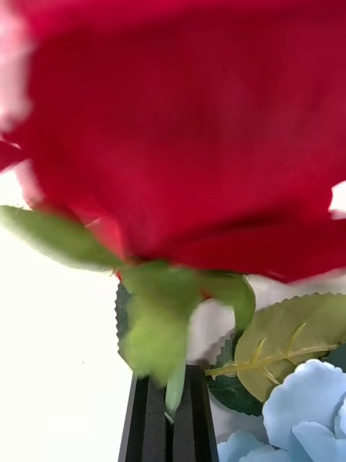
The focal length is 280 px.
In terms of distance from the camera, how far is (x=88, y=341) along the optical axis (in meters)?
0.110

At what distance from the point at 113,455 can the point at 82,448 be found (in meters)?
0.012

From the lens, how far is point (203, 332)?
0.108m

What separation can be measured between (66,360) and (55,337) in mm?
10

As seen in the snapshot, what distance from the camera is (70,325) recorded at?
0.110 m

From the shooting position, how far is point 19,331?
0.357 feet

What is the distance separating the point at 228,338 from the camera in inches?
4.19

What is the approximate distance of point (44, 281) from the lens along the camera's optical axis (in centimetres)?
10.9

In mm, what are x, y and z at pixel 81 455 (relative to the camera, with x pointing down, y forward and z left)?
(88, 110, 35)

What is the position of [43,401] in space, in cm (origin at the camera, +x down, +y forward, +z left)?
(6.7, 11.0, 5.0)

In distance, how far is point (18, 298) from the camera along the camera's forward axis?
10.9 centimetres

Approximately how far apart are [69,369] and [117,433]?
1.24 inches

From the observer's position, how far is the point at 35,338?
0.109 metres

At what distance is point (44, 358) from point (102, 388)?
0.026 meters
